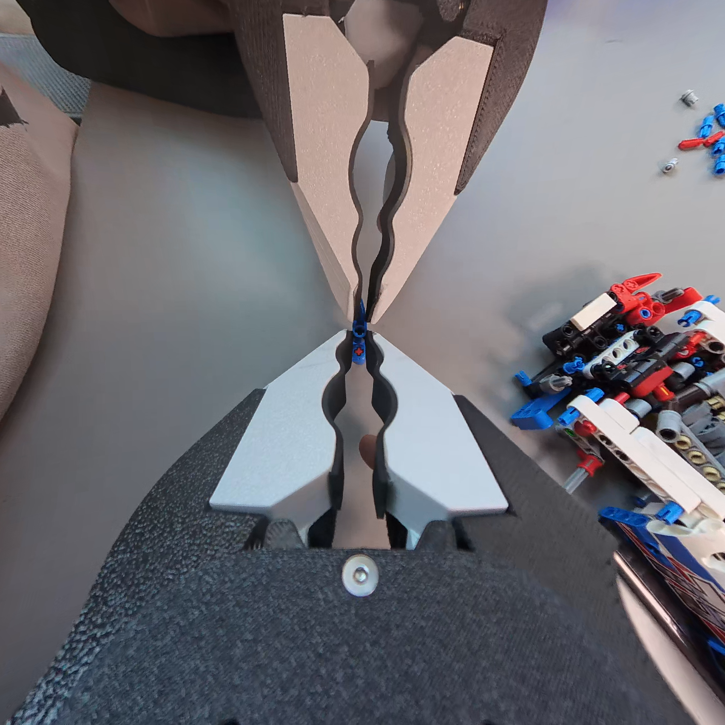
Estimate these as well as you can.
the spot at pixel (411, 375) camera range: 4.0 inches
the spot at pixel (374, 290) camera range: 5.3 inches
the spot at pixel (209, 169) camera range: 7.5 inches
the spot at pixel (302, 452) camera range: 3.0 inches
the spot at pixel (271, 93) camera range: 3.7 inches
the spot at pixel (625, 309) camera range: 6.3 inches
